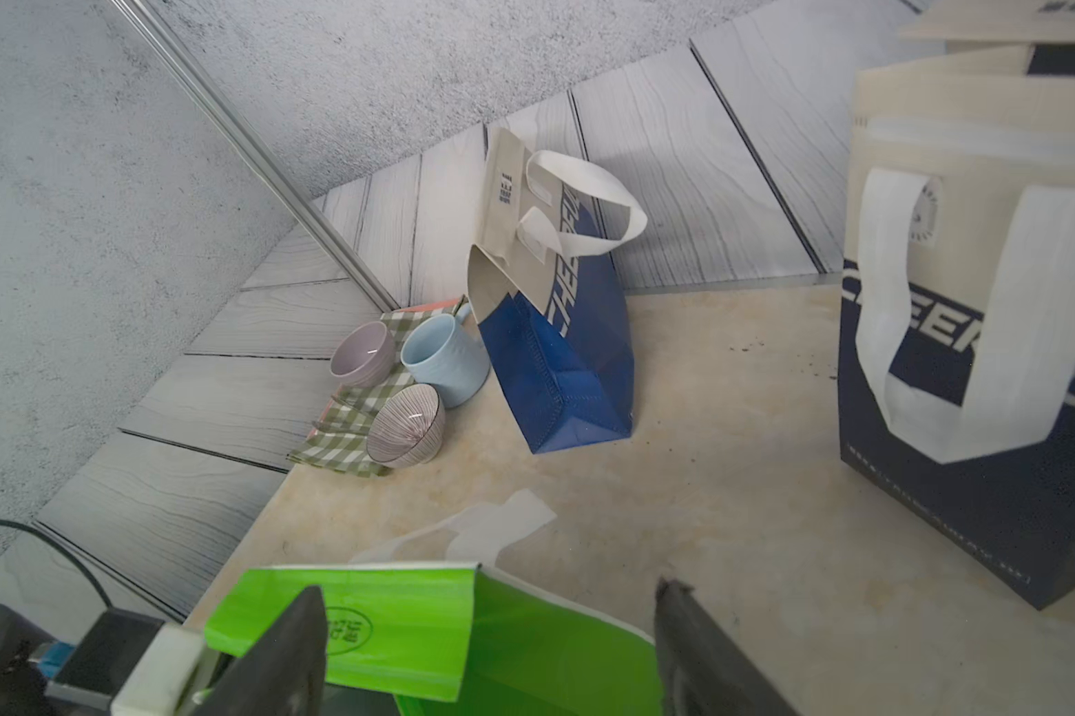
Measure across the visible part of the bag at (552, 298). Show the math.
Actual size ≈ 28.2 cm
Opposite edges: (542, 451), (563, 155)
Apparent size = sqrt((563 - 542)^2 + (451 - 155)^2) = 297 px
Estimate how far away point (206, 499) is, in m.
0.704
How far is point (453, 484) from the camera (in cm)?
54.0
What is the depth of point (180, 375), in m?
0.684
